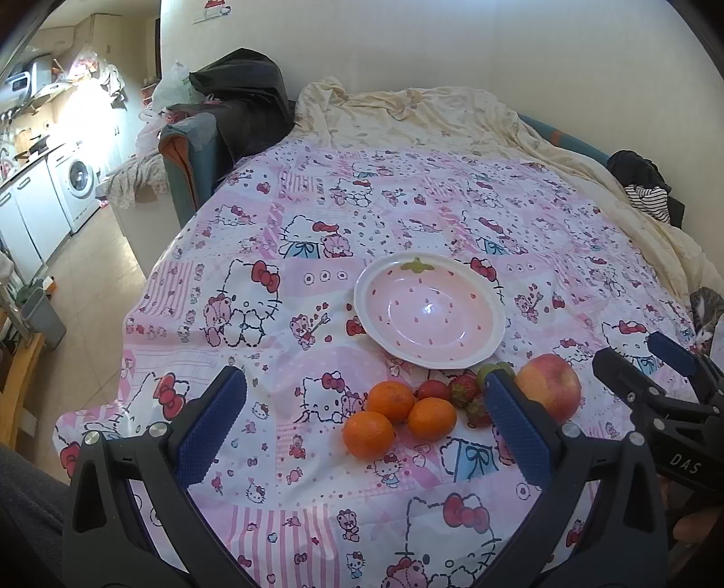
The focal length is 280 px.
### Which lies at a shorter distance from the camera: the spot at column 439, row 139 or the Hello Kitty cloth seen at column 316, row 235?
Hello Kitty cloth seen at column 316, row 235

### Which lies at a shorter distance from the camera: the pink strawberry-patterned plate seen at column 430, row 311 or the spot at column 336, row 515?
spot at column 336, row 515

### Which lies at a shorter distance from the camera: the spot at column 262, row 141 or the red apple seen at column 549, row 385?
red apple seen at column 549, row 385

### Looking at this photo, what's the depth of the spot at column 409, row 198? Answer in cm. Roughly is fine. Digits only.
57

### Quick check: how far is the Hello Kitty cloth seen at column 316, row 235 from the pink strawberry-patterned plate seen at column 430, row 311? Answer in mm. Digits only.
212

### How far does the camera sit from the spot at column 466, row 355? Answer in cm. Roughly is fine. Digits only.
30

